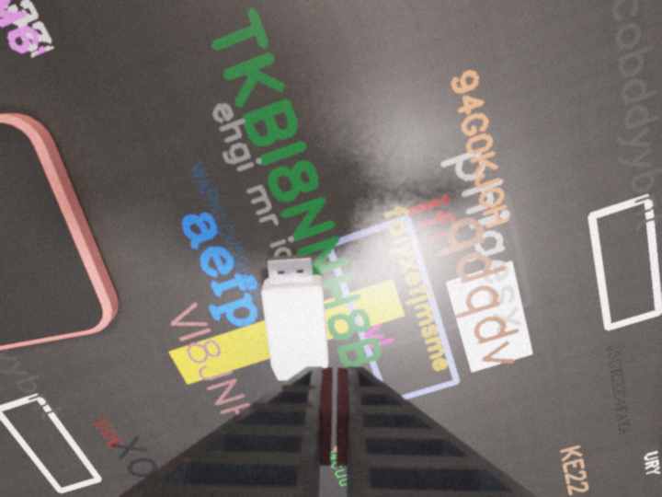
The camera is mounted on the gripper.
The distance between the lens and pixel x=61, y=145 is 5.2 inches.
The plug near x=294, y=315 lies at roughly 5.7 inches from the camera.
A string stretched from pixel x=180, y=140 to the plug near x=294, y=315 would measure 2.6 inches.
